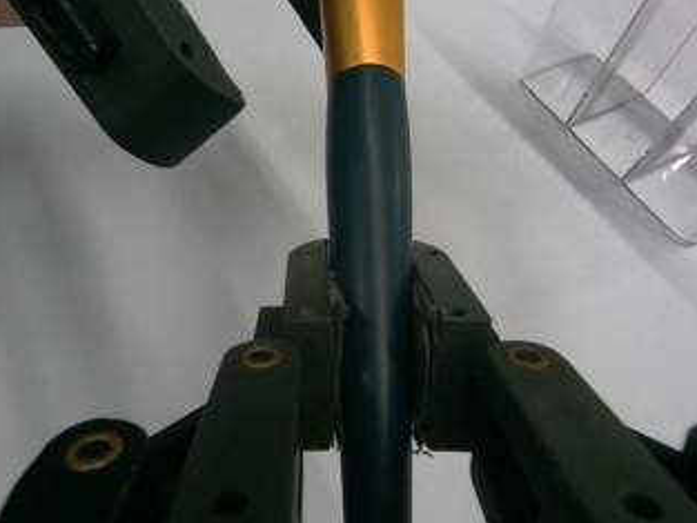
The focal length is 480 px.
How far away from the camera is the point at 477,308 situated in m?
0.081

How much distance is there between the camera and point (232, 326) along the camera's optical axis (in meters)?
0.201

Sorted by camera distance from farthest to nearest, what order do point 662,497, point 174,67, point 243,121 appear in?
point 243,121, point 174,67, point 662,497

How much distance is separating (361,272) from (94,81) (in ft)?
0.182

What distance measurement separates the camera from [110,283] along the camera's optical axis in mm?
207

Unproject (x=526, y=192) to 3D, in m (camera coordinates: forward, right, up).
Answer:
(0.244, 0.087, 0.034)

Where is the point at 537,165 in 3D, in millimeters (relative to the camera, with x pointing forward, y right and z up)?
(253, 96, 49)

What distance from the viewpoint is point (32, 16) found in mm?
73

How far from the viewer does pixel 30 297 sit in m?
0.201

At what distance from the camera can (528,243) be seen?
23.0 centimetres

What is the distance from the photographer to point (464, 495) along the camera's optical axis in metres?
0.174

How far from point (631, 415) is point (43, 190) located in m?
0.279

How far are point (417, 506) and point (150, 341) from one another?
12.1 centimetres

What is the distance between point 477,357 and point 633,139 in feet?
0.726

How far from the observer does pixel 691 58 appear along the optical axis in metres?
0.197

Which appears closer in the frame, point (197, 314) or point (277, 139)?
point (197, 314)

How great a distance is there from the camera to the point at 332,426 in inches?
3.12

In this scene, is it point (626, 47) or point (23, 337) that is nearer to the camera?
point (23, 337)

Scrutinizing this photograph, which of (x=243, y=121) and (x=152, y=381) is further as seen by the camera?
(x=243, y=121)

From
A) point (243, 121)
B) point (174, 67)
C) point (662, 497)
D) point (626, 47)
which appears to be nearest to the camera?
point (662, 497)

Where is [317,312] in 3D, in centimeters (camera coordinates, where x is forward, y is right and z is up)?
(7.9, -0.5, -0.8)

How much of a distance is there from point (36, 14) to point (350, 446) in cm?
8.8

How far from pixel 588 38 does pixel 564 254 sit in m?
0.103
